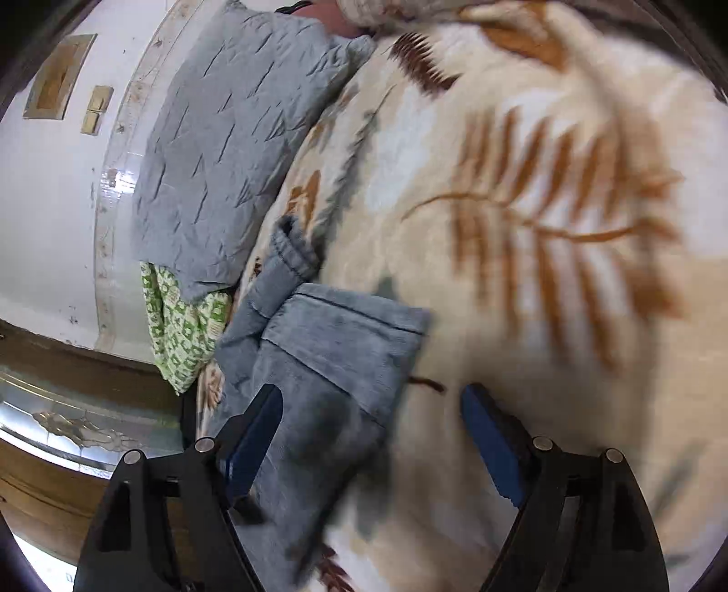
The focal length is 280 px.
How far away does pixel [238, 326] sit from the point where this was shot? 9.6 inches
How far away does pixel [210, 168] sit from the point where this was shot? 15.9 inches
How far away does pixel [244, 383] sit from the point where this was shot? 10.8 inches
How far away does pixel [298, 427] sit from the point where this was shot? 6.4 inches
